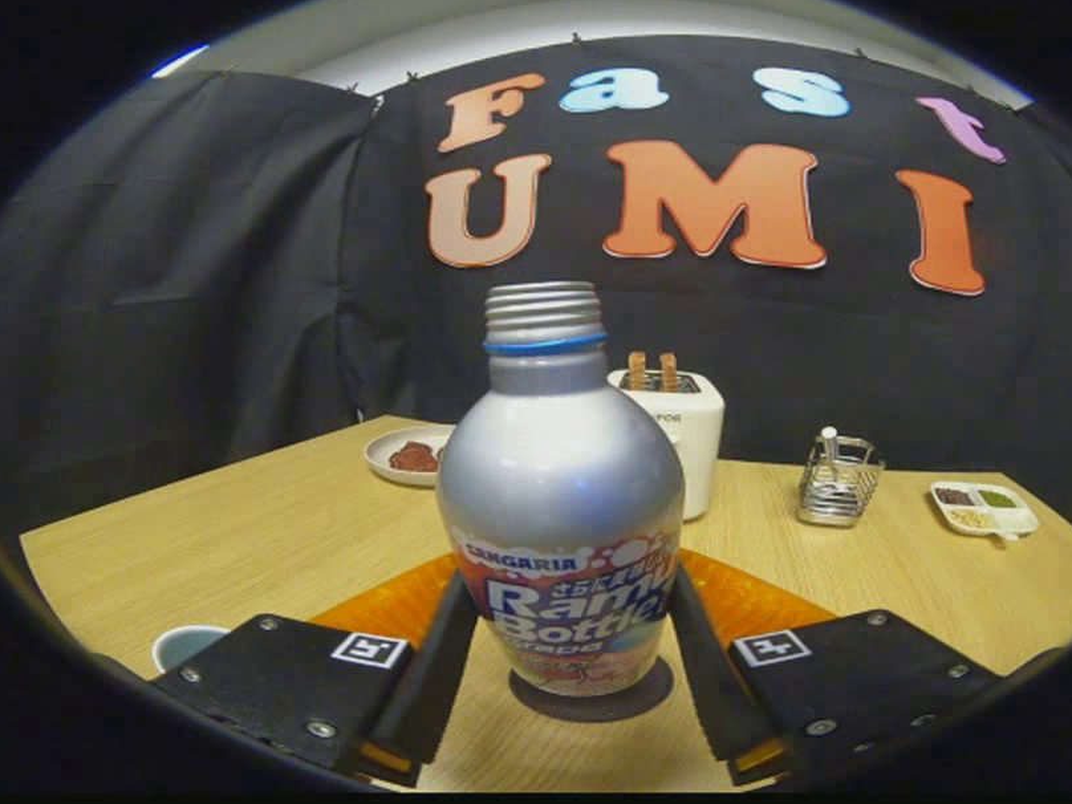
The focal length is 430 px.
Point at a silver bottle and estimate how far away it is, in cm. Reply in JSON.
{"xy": [564, 475], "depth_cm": 9.2}
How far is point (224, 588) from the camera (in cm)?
25.5
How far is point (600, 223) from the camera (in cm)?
72.7
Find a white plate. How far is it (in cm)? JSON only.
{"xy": [410, 475], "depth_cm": 50.3}
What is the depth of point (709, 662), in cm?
7.9
